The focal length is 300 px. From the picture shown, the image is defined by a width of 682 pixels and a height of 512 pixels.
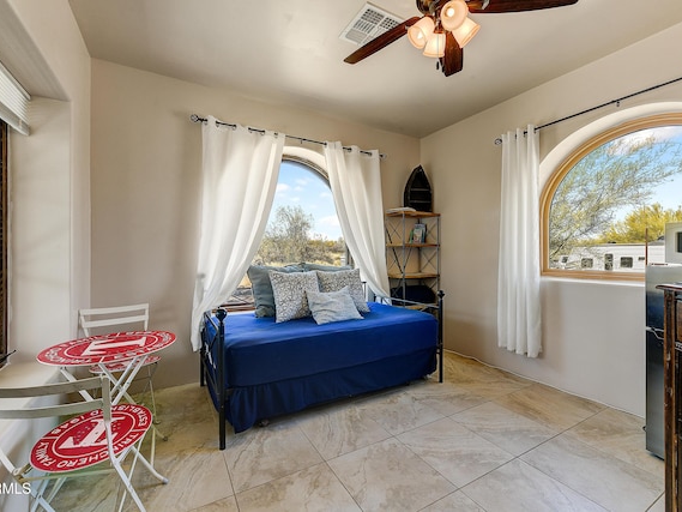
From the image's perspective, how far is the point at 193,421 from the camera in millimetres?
2023

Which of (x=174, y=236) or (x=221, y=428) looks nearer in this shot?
(x=221, y=428)

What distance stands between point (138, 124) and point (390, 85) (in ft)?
6.93

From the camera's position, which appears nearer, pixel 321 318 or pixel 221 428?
pixel 221 428

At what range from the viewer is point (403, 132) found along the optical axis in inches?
145

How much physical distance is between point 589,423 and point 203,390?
281 cm

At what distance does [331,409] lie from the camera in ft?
7.34

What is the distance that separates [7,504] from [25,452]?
0.21 m

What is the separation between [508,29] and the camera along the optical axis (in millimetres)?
1998

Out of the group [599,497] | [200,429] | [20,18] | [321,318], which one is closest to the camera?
[20,18]

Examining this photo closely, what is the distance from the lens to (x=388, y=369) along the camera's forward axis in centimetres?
247

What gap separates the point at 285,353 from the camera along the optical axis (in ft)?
6.56

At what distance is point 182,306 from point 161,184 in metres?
1.03

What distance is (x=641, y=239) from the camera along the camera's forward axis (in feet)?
7.68

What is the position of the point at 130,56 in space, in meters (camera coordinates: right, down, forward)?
(-1.58, -1.49, 2.20)

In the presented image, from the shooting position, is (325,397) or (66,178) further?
(325,397)

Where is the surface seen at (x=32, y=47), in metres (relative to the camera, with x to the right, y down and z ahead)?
(-1.37, -0.93, 1.29)

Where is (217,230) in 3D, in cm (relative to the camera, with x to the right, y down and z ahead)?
(-107, -21, 256)

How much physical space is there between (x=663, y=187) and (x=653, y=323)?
1.09 metres

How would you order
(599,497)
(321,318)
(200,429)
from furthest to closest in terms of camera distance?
(321,318)
(200,429)
(599,497)

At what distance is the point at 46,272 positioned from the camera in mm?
1685

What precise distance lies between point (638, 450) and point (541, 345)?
0.94 meters

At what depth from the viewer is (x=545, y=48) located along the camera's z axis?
86.9 inches
